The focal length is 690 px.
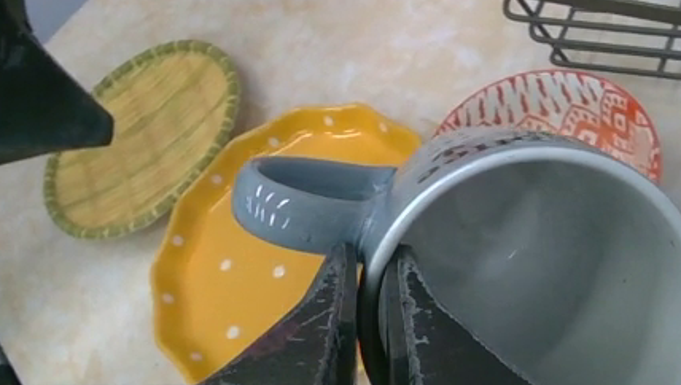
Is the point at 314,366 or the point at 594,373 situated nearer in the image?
the point at 314,366

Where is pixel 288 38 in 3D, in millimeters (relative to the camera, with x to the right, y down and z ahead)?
(-40, -122, 546)

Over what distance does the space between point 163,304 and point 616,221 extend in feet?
1.119

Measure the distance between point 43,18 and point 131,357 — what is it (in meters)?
0.462

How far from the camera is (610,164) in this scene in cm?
12.4

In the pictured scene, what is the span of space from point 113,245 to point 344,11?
24.5 centimetres

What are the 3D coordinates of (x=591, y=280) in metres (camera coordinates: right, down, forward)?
(0.059, 0.021, 0.158)

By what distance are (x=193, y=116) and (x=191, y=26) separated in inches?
4.91

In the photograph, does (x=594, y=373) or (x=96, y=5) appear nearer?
(x=594, y=373)

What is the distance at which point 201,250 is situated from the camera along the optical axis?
0.461 metres

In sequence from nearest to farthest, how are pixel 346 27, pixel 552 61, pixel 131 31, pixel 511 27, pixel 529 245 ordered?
pixel 529 245, pixel 552 61, pixel 511 27, pixel 346 27, pixel 131 31

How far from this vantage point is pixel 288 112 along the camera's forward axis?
466 millimetres

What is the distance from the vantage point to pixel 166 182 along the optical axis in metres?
0.509

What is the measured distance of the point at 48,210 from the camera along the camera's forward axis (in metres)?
0.536

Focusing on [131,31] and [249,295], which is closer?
[249,295]

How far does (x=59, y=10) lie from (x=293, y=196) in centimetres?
71.8

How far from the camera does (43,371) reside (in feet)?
1.598

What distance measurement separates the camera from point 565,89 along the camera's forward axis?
346 millimetres

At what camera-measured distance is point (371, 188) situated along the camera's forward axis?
15.6cm

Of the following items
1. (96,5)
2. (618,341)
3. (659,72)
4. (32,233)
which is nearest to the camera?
(618,341)

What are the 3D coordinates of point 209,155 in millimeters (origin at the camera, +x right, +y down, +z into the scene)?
(-89, -26, 485)

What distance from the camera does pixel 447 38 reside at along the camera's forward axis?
1.536ft

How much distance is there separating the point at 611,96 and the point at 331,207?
23.2cm
